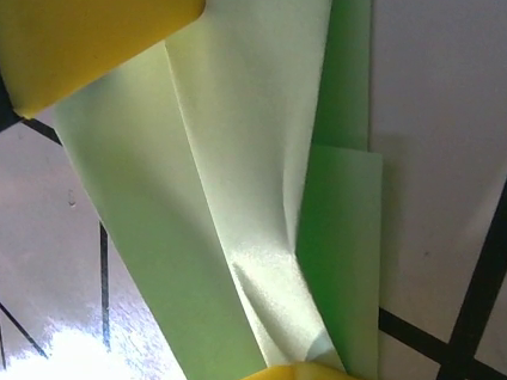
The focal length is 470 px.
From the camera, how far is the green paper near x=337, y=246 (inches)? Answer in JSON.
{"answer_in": 3.1}
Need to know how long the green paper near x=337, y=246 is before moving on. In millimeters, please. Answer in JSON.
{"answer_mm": 36}
